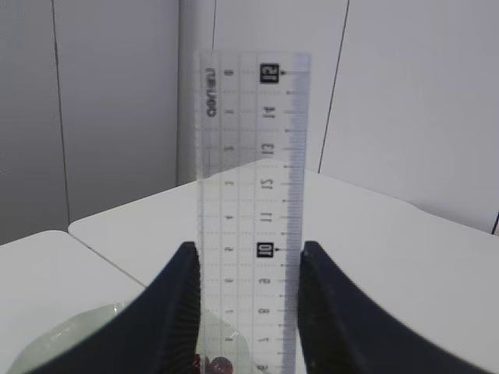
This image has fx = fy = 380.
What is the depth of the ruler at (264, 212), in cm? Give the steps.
Real size ≈ 3.0 cm
Opposite edges: (199, 211), (301, 214)
Size in pixels = √((301 − 199)² + (214 − 211)²) = 102 px
Distance from the camera = focal length × real size / size in pixels = 380 × 3.0 / 102 = 11.2 cm
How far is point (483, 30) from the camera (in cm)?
70.0
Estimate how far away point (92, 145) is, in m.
1.041
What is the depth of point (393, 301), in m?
0.538
